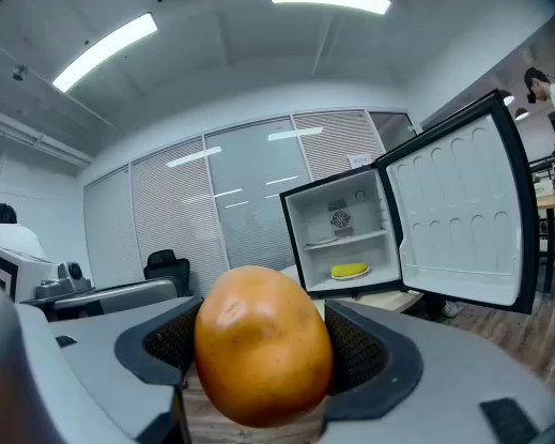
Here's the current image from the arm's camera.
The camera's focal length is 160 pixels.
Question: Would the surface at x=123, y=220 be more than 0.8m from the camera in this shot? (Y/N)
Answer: Y

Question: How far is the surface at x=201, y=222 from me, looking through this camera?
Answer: That's 1.63m.

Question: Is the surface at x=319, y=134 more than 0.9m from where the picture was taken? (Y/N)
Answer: Y

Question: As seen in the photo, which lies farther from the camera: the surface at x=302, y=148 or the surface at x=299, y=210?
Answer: The surface at x=302, y=148 is deeper.

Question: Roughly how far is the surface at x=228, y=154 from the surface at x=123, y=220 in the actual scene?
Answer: It's about 1.59m.

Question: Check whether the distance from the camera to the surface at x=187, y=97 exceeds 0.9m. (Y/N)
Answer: Y

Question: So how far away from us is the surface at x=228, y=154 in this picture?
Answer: It's about 1.71m away.

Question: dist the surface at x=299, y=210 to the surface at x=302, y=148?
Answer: They're about 1.28m apart.

